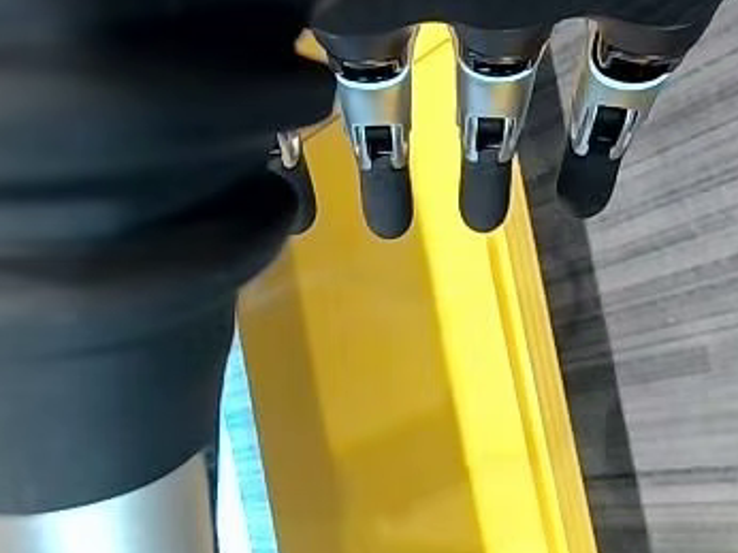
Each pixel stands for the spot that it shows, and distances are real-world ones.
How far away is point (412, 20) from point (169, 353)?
0.057 meters

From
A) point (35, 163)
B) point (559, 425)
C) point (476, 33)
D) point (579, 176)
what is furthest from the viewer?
point (559, 425)

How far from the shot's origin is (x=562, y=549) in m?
0.494

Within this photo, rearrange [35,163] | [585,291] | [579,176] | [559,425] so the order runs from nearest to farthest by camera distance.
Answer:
1. [35,163]
2. [579,176]
3. [559,425]
4. [585,291]

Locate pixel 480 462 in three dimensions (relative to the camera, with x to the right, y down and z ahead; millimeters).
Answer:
(94, 156, 549)

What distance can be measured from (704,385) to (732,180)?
0.188m

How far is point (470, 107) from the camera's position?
0.158 metres

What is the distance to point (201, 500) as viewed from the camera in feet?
0.256

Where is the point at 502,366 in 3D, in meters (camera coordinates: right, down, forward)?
(0.107, 0.072, 0.527)

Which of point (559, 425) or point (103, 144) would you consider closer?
point (103, 144)

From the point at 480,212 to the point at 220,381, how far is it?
123 mm

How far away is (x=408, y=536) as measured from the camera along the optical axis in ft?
2.053

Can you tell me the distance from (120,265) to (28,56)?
0.054 ft

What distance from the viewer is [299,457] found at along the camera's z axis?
761 millimetres

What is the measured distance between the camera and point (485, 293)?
1.763 ft

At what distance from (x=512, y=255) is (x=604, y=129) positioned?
0.390 m

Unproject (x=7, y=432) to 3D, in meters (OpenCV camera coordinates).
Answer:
(-0.032, 0.014, 0.064)

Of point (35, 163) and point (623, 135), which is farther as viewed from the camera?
point (623, 135)

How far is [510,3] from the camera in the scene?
88 millimetres

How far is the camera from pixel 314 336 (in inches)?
28.58

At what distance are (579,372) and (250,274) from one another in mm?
675

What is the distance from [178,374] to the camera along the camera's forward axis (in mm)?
68
